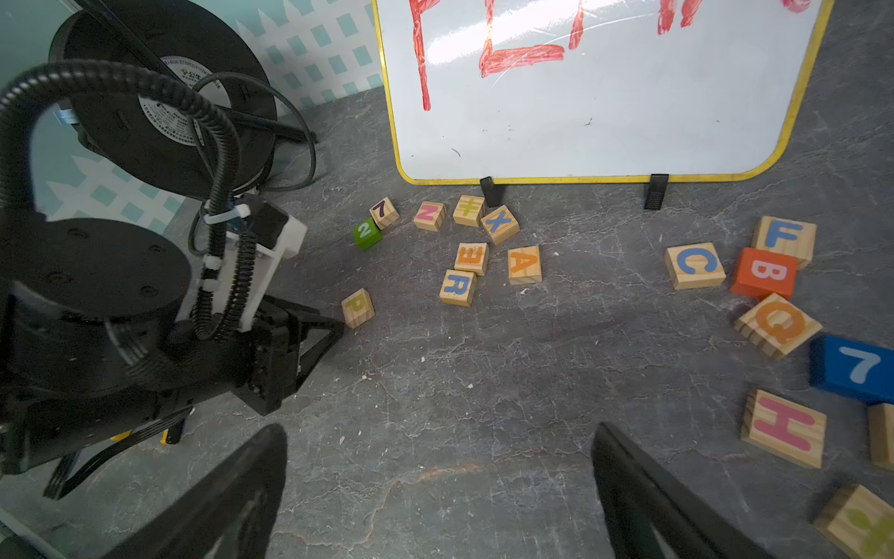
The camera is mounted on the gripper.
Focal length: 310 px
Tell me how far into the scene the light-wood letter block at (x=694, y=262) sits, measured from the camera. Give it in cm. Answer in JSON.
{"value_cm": 24.2}
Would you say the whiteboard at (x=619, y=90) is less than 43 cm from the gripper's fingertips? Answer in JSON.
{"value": true}
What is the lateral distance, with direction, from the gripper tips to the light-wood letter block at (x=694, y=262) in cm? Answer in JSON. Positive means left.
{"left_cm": -19.5}
